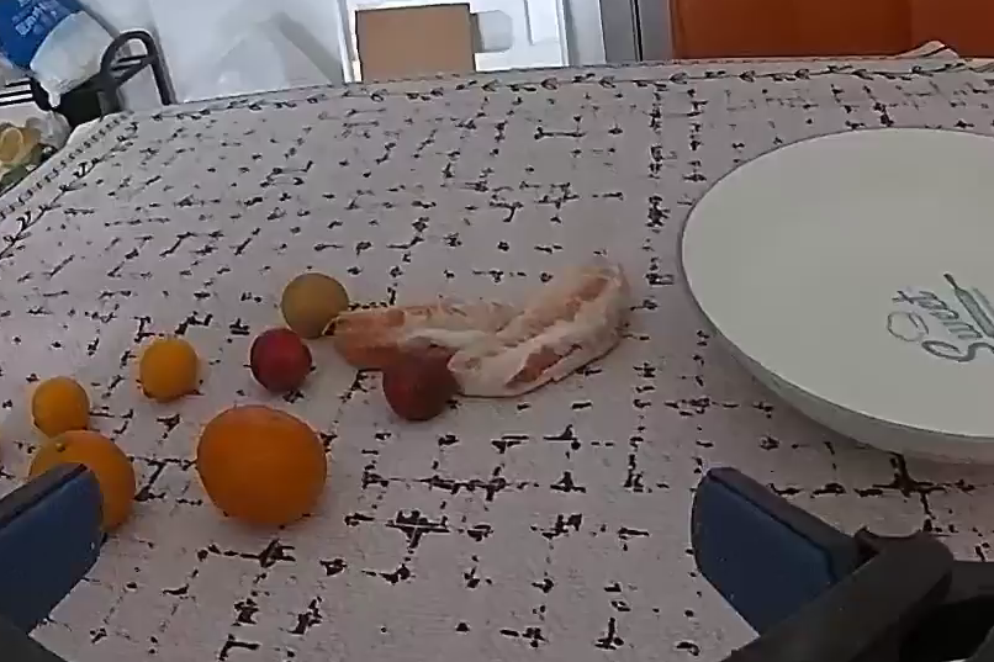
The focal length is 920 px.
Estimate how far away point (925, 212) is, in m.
0.347
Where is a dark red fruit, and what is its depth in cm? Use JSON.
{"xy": [280, 359], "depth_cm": 34.9}
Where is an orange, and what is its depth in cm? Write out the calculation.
Location: (259, 464)
Endpoints: (239, 519), (281, 411)
Apparent size = √((281 - 239)² + (519 - 411)²) = 116 px
Physical size ≈ 3.7 cm
Distance from the camera = focal length · physical size / apparent size = 920 · 3.7 / 116 = 29.3 cm
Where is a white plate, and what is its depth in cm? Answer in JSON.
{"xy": [958, 297], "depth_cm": 31.1}
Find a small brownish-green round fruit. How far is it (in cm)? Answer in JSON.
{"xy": [315, 297], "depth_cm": 37.9}
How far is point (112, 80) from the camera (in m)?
1.893
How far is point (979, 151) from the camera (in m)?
0.343
